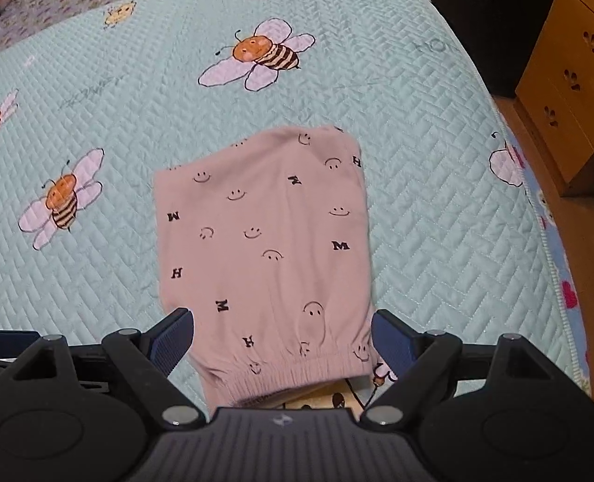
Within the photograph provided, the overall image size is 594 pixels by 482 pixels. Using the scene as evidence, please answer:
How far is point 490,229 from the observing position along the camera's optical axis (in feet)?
0.846

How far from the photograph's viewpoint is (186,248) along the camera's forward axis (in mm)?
278

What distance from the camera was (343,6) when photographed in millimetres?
425

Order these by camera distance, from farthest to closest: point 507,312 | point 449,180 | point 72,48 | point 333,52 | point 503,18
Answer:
point 503,18
point 72,48
point 333,52
point 449,180
point 507,312

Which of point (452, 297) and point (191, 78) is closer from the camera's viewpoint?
point (452, 297)

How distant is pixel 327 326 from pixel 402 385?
0.171 m

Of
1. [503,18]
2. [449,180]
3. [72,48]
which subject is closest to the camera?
[449,180]

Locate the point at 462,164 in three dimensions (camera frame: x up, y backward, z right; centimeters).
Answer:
(7.0, -28.8, 15.3)

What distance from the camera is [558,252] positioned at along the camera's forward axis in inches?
10.61

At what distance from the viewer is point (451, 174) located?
0.284 metres

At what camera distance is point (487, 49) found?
2.772 feet

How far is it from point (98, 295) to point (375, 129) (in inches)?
11.76

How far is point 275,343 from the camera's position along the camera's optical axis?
23.5 centimetres

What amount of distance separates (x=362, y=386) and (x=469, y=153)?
22.9 cm

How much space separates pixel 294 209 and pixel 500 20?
0.973m

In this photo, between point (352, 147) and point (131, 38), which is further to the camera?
point (131, 38)

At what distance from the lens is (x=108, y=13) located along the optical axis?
526 mm

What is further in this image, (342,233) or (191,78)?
(191,78)

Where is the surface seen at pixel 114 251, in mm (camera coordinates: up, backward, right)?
(-10, -283, -165)

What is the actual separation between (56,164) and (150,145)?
13.8cm

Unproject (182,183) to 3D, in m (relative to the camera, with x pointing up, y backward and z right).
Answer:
(0.053, -0.306, -0.106)

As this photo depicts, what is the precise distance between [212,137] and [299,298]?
7.42 inches

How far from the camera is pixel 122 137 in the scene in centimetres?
34.5
